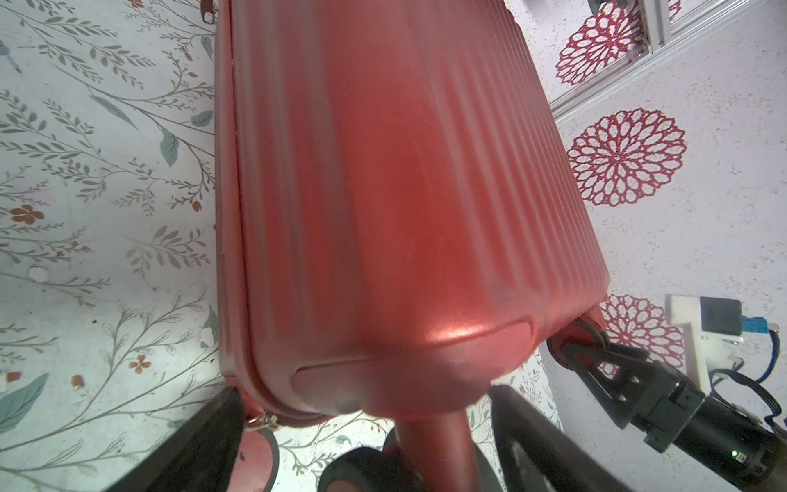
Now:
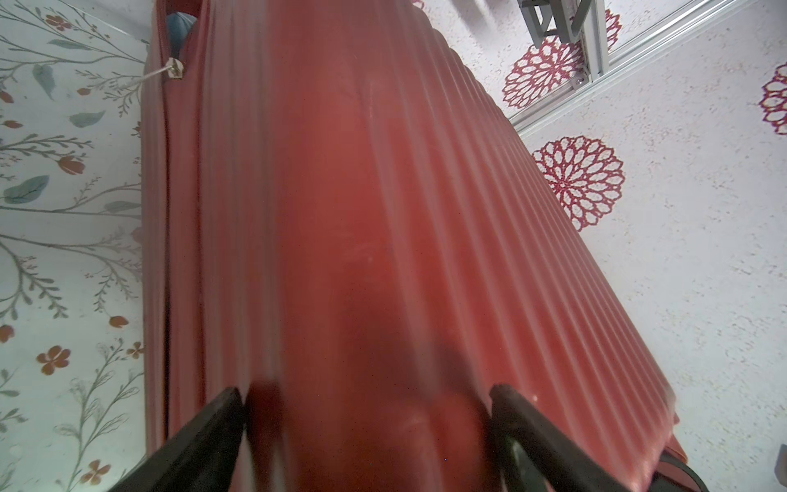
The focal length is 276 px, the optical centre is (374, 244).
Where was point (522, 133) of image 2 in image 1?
[575, 110]
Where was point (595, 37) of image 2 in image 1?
[656, 7]
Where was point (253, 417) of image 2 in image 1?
moved
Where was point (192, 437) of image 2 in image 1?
on the gripper
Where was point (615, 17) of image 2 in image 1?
out of view
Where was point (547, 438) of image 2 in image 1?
on the gripper
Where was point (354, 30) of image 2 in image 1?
out of view
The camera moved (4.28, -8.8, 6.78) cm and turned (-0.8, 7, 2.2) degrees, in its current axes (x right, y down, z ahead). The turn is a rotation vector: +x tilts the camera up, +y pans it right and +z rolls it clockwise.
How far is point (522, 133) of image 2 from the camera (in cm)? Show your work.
In image 1: (575, 110)
Lens distortion: small, but non-square pixels can throw off triangulation
Depth by eye ≈ 68.5 cm
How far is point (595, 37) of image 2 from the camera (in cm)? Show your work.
In image 1: (656, 7)
Lens distortion: small, but non-square pixels can throw off triangulation
Depth by eye ≈ 45.7 cm
